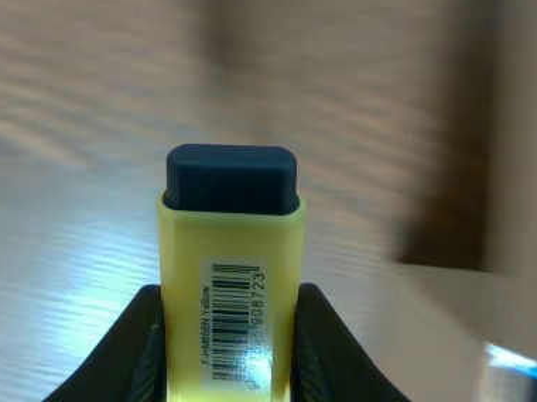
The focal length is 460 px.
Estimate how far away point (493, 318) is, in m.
0.261
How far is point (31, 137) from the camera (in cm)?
23.7
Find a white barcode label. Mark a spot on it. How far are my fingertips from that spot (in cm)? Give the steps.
Where the fingertips would meet: pixel (220, 310), depth: about 9.5 cm
White barcode label: pixel (236, 312), depth: about 8.1 cm
Forward = object depth - fingertip depth = 8.1 - 9.5 = -1.4 cm
Right of the fingertips: about 0.3 cm
Down from the fingertips: about -0.5 cm
Total distance = sqrt(forward^2 + right^2 + down^2) = sqrt((-1.4)^2 + 0.3^2 + (-0.5)^2) = 1.5 cm
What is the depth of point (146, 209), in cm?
24.4
